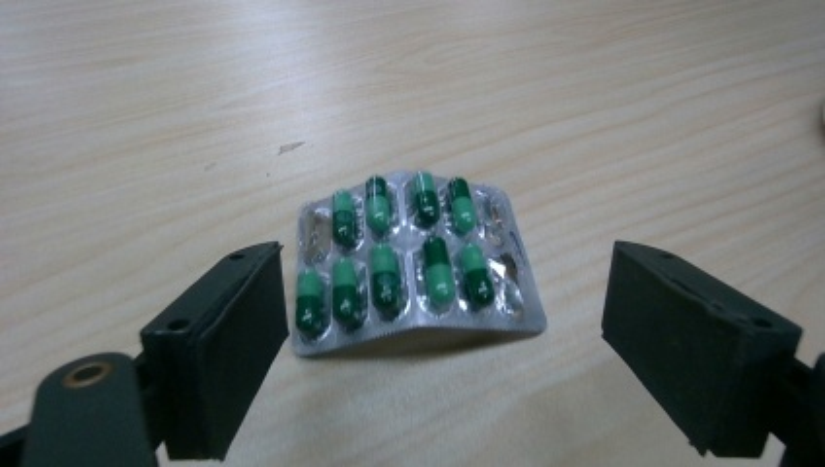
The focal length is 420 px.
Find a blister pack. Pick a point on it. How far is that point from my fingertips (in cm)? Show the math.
Where the fingertips would meet: pixel (448, 261), depth ~ 11.4 cm
Blister pack: pixel (413, 263), depth ~ 12.5 cm
Ahead = object depth - fingertip depth = 12.5 - 11.4 = 1.1 cm
Right of the fingertips ~ -0.9 cm
Down from the fingertips ~ 0.1 cm
Distance = sqrt(ahead**2 + right**2 + down**2) = sqrt(1.1**2 + (-0.9)**2 + 0.1**2) = 1.4 cm
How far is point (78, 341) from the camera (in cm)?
12.8
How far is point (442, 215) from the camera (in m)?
0.138
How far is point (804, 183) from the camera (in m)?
0.170
